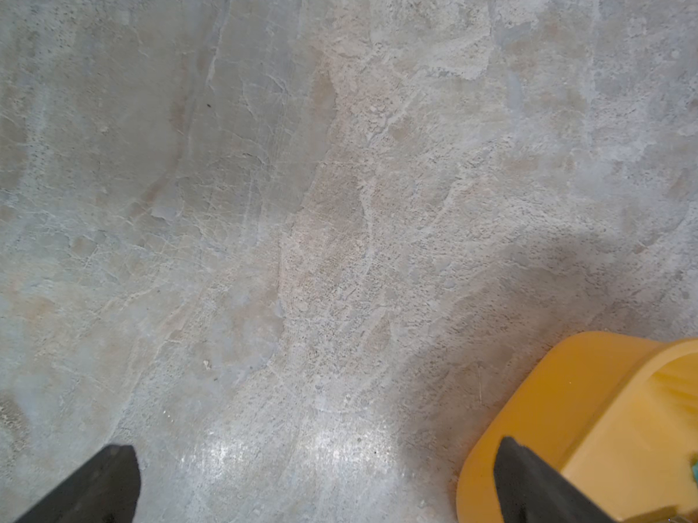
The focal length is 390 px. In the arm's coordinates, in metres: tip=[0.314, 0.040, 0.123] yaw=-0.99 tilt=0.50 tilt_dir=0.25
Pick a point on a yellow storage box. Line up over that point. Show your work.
Yellow storage box: at (657, 394)
Spot straight below the gripper: (282, 338)
Gap right in the picture: about 0.223 m
Gap up in the picture: about -0.039 m
Picture right, in the arm's axes = (cos(yaw), sin(yaw)) = (cos(-0.99), sin(-0.99)) = (0.549, -0.836)
Picture up, in the arm's axes = (-sin(yaw), cos(yaw)) = (0.836, 0.549)
Move = gap right * picture right + gap up * picture up = 0.223 * (0.549, -0.836) + (-0.039) * (0.836, 0.549) = (0.090, -0.208) m
Target = tip + move = (0.314, 0.040) + (0.090, -0.208) = (0.404, -0.168) m
Distance to move = sqrt(0.090^2 + (-0.208)^2) = 0.227 m
Lined up before the move (within 0.02 m)? 0.227 >= 0.02, so no
